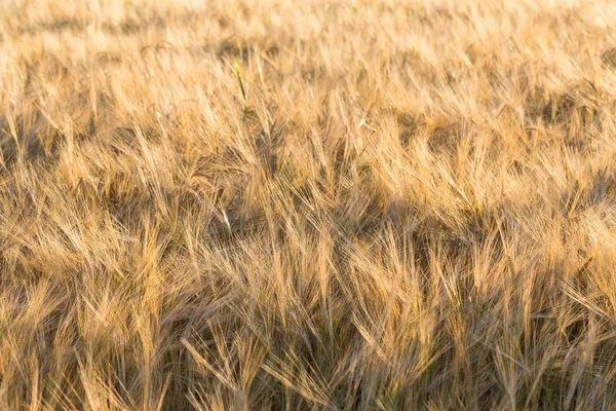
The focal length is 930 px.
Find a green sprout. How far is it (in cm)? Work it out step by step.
Location: (240, 79)
Opposite edges: (234, 59), (245, 100)
Span in pixels = sqrt((245 - 234)^2 + (100 - 59)^2) = 42 px
True span ≈ 12.0 cm
Distance = focal length * true span / span in pixels = 930 * 12.0 / 42 = 265.7 cm
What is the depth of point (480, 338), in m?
1.690
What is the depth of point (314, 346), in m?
1.731
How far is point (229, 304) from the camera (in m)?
1.776
